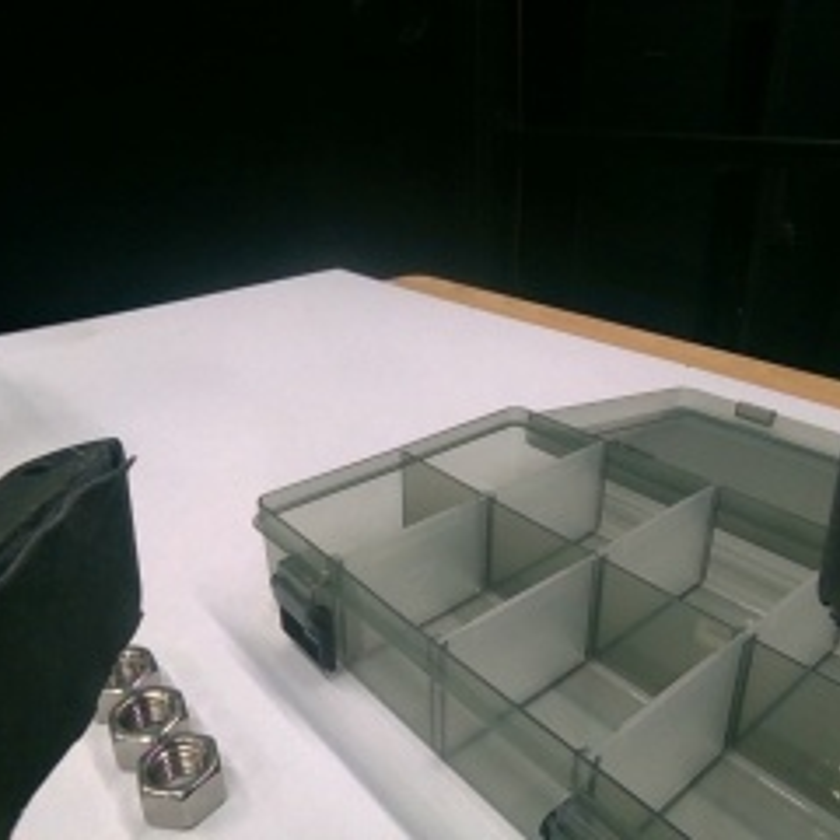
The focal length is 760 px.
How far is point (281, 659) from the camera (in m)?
0.247
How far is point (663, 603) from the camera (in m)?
0.211
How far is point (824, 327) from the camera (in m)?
1.796
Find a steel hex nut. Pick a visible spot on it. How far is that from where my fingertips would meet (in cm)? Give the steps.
Where the fingertips would meet: at (471, 464), depth ≈ 11.2 cm
Steel hex nut: at (183, 785), depth ≈ 18.7 cm
Forward = object depth - fingertip depth = 18.7 - 11.2 = 7.5 cm
Right of the fingertips ≈ -6.5 cm
Down from the fingertips ≈ 8.4 cm
Total distance = √(forward² + right² + down²) = √(7.5² + (-6.5)² + 8.4²) = 13.0 cm
